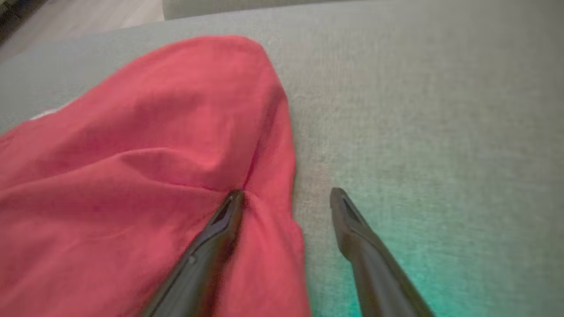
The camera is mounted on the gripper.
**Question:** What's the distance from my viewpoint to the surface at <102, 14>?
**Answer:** Somewhere near 1336 millimeters.

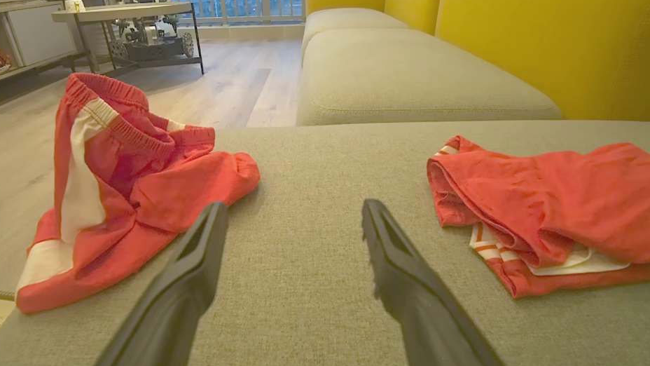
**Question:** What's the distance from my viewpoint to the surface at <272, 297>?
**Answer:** Somewhere near 253 millimeters.

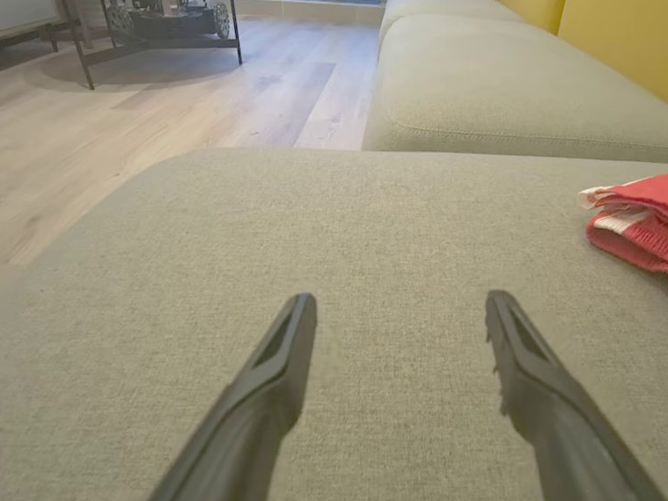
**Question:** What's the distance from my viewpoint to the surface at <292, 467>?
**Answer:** Somewhere near 185 millimeters.

